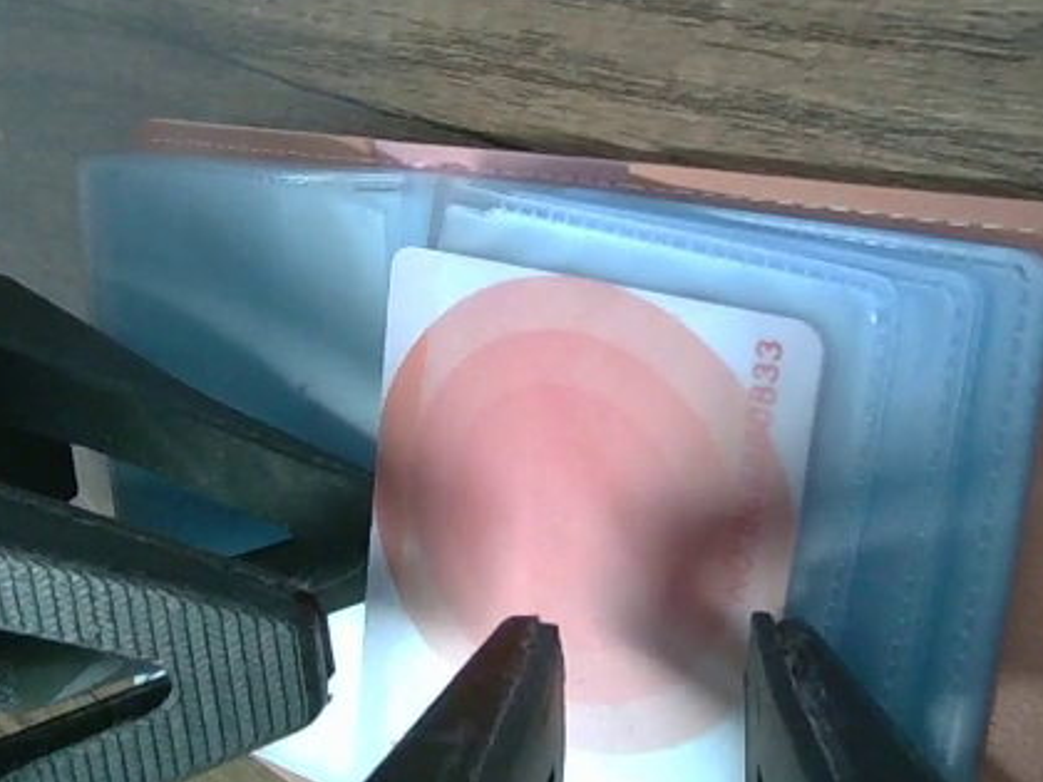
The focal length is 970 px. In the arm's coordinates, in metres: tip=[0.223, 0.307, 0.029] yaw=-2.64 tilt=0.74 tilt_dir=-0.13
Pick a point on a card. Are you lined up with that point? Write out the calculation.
Card: pixel (599, 440)
Where the gripper would land if lowered straight down: (694, 657)
Error right in the image ≈ -0.011 m
Error up in the image ≈ 0.022 m
Image right, in the arm's axes = (cos(yaw), sin(yaw)) = (cos(-2.64), sin(-2.64)) = (-0.877, -0.481)
Image up, in the arm's axes = (-sin(yaw), cos(yaw)) = (0.481, -0.877)
Move = error right × image right + error up × image up = -0.011 × (-0.877, -0.481) + 0.022 × (0.481, -0.877) = (0.020, -0.014) m
Goal = tip + move = (0.223, 0.307) + (0.020, -0.014) = (0.243, 0.293) m
Length of the move = √(0.020² + (-0.014)²) = 0.024 m
Lined up (within 0.02 m)? 0.024 ≥ 0.02, so no
